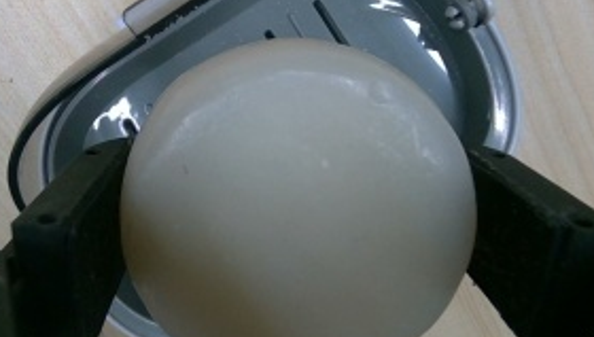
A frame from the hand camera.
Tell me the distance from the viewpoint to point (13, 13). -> 5.5 inches
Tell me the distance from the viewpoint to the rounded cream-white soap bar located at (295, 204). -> 3.0 inches
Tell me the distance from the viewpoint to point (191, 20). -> 5.0 inches
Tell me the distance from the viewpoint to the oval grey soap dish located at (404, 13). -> 5.6 inches
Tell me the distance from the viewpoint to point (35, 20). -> 5.6 inches
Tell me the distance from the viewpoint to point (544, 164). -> 7.7 inches
